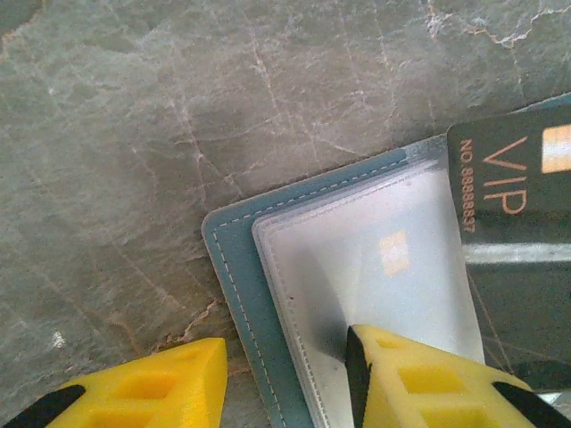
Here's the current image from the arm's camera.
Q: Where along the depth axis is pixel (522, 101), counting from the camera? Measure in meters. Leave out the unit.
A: 0.108
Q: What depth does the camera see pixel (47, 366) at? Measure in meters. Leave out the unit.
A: 0.086
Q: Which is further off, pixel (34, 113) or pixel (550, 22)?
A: pixel (550, 22)
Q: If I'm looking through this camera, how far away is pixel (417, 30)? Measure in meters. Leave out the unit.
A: 0.095
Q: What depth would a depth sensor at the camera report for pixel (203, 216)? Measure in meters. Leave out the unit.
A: 0.089
